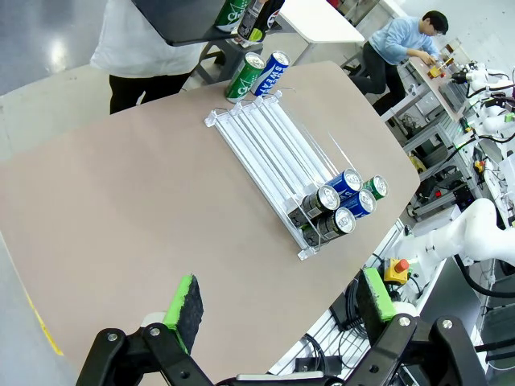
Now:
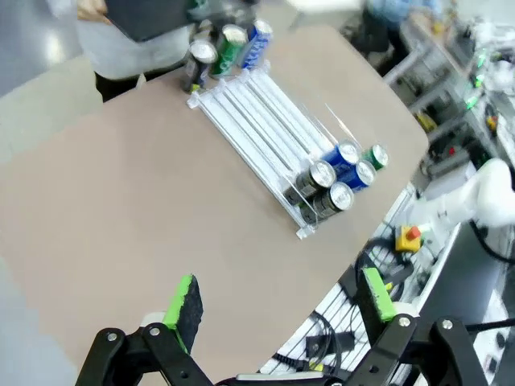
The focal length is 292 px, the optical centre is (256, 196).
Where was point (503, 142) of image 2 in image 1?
[490, 186]
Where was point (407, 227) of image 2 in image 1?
[396, 260]
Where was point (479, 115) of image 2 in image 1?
[467, 159]
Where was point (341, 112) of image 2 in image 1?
[343, 146]
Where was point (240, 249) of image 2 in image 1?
[245, 264]
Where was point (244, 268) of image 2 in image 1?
[247, 283]
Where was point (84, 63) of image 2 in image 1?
[90, 73]
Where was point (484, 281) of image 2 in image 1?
[466, 318]
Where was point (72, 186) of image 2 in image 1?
[87, 184]
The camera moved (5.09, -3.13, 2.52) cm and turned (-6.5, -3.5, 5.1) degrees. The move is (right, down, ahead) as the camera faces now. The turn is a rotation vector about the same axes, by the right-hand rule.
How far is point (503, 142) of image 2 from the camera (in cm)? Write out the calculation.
In image 1: (490, 186)
Lens distortion: too large to triangulate
Depth ≈ 165.1 cm
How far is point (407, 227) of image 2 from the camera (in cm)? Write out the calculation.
In image 1: (396, 260)
Lens distortion: too large to triangulate
Depth ≈ 84.7 cm
